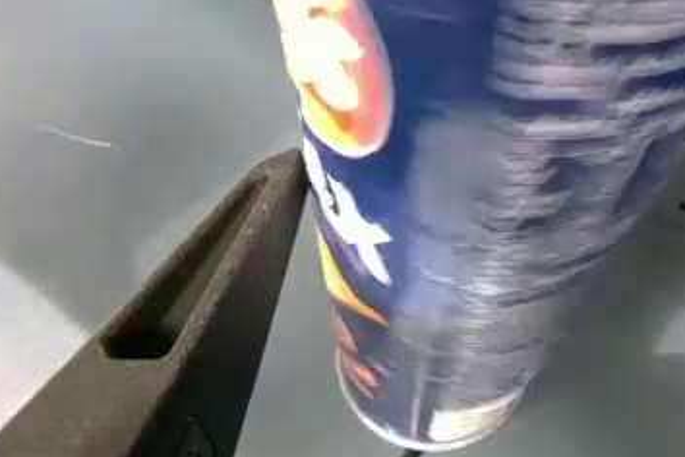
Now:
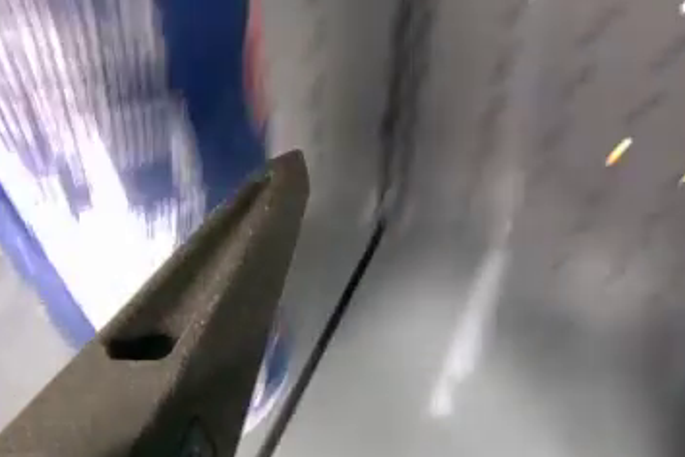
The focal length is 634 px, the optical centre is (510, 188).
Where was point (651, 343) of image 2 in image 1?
out of view
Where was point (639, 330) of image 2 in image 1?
out of view
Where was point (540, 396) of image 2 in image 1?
out of view
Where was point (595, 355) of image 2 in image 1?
out of view
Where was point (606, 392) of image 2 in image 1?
out of view
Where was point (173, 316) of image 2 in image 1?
on the gripper
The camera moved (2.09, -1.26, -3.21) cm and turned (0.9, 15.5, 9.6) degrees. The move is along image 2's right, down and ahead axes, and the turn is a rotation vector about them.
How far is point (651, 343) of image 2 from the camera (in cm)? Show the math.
Match in image 1: out of view, so can't triangulate
Estimated depth ≈ 30.4 cm
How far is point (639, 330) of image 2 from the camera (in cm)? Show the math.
Match in image 1: out of view, so can't triangulate
Estimated depth ≈ 30.6 cm
